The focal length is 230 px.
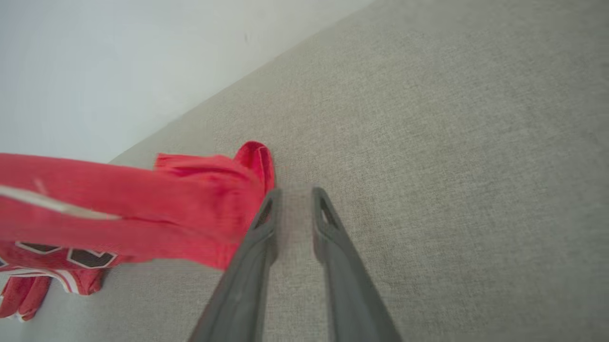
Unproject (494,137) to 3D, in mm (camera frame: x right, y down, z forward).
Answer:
(115, -30, 137)

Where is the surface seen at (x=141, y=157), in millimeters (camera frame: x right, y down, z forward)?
(-298, -56, 421)

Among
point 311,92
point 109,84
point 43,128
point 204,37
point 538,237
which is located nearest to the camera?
point 538,237

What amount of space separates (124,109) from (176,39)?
0.277 metres

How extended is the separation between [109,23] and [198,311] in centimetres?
57.4

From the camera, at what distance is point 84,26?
436 millimetres

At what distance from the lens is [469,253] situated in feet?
0.392

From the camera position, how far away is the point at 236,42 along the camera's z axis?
474mm

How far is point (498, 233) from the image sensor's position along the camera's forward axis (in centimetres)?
11.7

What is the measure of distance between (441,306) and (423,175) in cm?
7.6

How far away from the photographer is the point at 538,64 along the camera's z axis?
14.4 cm

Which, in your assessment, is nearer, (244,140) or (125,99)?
(244,140)

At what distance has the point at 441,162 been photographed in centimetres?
14.6

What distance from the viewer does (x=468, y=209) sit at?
12.8cm

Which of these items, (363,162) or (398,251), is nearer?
(398,251)

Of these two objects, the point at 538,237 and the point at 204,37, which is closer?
the point at 538,237

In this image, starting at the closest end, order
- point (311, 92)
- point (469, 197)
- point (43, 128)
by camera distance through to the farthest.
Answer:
1. point (469, 197)
2. point (311, 92)
3. point (43, 128)

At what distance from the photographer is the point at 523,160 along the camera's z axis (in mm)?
125

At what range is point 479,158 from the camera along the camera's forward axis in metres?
0.136

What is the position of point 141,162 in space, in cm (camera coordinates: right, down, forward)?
(-28.5, -4.5, 40.2)

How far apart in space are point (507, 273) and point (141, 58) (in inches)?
26.81

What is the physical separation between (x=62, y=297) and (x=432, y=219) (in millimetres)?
509

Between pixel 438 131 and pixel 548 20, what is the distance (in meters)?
0.121
